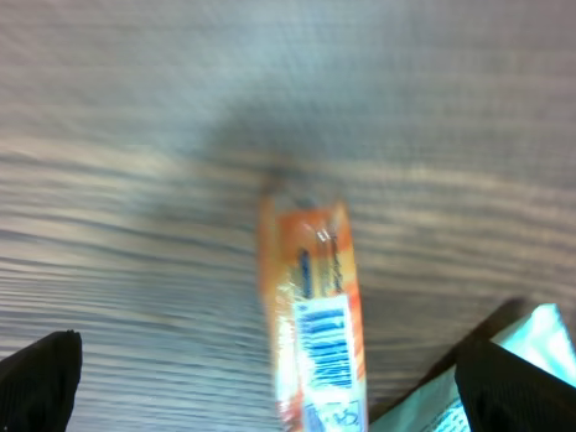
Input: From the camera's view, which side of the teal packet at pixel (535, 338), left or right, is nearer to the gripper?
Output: left
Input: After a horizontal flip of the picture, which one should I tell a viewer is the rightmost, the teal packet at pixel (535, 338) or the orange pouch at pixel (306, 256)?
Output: the orange pouch
